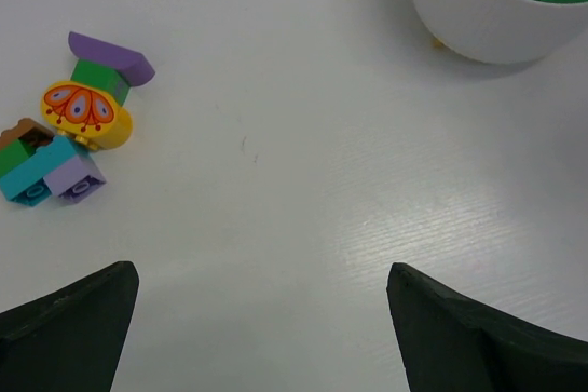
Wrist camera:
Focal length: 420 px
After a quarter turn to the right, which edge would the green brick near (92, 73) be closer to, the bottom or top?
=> top
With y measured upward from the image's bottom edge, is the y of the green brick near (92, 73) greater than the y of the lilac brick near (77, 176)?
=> yes
